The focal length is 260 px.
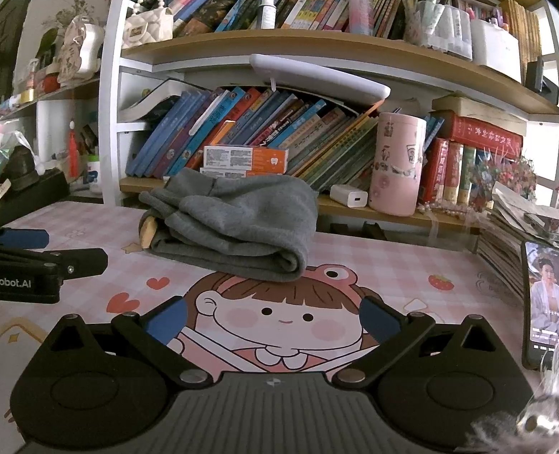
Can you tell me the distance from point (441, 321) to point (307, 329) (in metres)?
0.140

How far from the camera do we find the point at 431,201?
1.479 feet

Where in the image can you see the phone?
(545, 301)

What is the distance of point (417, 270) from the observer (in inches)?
12.65

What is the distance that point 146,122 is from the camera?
0.535m

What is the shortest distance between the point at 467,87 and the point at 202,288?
0.591 metres

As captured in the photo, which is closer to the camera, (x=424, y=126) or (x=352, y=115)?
(x=424, y=126)

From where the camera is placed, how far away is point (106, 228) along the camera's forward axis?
0.371 metres

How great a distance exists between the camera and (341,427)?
0.128ft

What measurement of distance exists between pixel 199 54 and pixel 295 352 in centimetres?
55.6

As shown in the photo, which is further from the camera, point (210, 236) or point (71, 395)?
point (210, 236)

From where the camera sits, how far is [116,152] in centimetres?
45.7

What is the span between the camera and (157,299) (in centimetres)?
23.0

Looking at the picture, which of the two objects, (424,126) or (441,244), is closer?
(424,126)

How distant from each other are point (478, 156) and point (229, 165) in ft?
1.639

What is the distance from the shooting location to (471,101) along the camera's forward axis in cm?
37.8

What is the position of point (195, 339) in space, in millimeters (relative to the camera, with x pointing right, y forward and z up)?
(-65, 189, -87)

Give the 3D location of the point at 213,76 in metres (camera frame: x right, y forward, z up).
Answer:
(-0.163, 0.589, 0.383)
